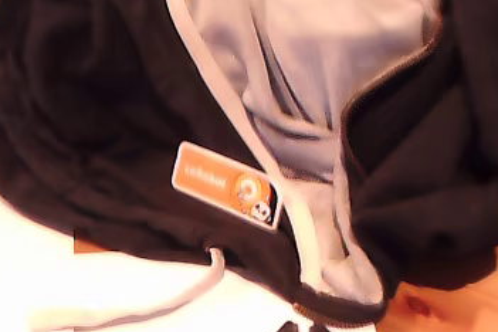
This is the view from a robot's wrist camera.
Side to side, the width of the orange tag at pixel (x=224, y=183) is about 3.7 centimetres.
